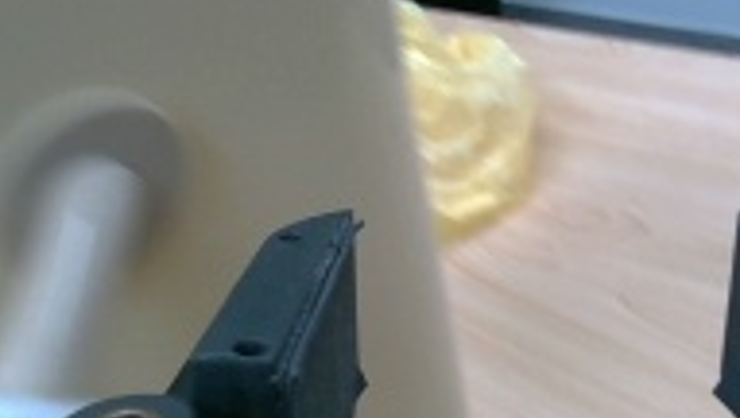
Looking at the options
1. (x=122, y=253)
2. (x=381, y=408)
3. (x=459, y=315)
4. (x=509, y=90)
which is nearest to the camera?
(x=122, y=253)

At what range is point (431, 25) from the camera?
0.698 meters

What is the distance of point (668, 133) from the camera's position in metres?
0.473

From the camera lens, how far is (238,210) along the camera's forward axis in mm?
174

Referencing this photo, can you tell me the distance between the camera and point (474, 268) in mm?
421

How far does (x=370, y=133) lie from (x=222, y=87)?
0.033m

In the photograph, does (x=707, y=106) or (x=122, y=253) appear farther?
(x=707, y=106)

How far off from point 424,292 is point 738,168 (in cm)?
28.8

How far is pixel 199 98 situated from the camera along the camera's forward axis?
0.161 meters

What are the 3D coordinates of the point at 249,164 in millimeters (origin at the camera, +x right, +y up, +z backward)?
(-23, 9, -171)

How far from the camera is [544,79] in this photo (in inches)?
22.34

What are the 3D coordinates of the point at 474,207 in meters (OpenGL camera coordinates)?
(0.059, 0.001, -0.464)

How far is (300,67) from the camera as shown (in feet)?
0.544

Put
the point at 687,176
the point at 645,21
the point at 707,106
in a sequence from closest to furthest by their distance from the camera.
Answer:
the point at 687,176
the point at 707,106
the point at 645,21

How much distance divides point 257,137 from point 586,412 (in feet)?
0.705

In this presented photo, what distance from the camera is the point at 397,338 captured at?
0.686ft

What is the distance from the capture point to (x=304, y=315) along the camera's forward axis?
3.21 inches

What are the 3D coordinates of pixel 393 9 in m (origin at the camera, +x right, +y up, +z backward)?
(0.005, 0.041, -0.174)

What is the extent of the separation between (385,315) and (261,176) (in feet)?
0.169

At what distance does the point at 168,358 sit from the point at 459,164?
0.339 metres

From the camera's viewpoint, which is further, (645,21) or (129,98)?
(645,21)

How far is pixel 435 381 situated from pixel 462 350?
0.156m
